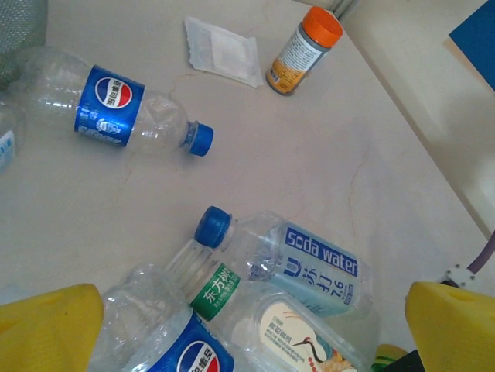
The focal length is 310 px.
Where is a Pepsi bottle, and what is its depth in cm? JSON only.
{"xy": [117, 108], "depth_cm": 23.5}
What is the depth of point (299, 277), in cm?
23.7
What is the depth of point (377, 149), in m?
0.497
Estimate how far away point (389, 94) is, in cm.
66.2
